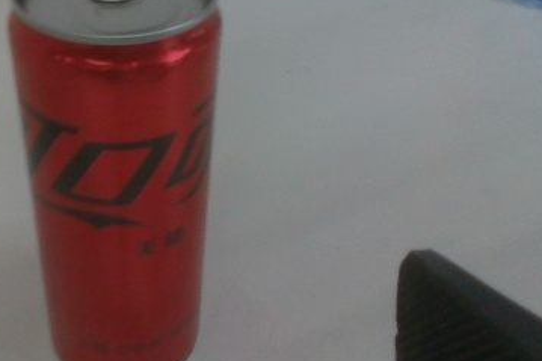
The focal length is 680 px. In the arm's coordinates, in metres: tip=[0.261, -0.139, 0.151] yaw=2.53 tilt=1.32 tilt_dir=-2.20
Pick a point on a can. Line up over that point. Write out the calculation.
Can: at (113, 166)
Where the gripper would land: below the image
Gap right in the image ≈ -0.017 m
Gap up in the image ≈ 0.063 m
Image right, in the arm's axes = (cos(yaw), sin(yaw)) = (cos(2.53), sin(2.53)) = (-0.819, 0.574)
Image up, in the arm's axes = (-sin(yaw), cos(yaw)) = (-0.574, -0.819)
Move = gap right × image right + gap up × image up = -0.017 × (-0.819, 0.574) + 0.063 × (-0.574, -0.819) = (-0.022, -0.061) m
New position = tip + move = (0.261, -0.139) + (-0.022, -0.061) = (0.239, -0.200) m
Length of the move = √((-0.022)² + (-0.061)²) = 0.065 m
Lined up to begin with (within 0.02 m)? 0.065 ≥ 0.02, so no
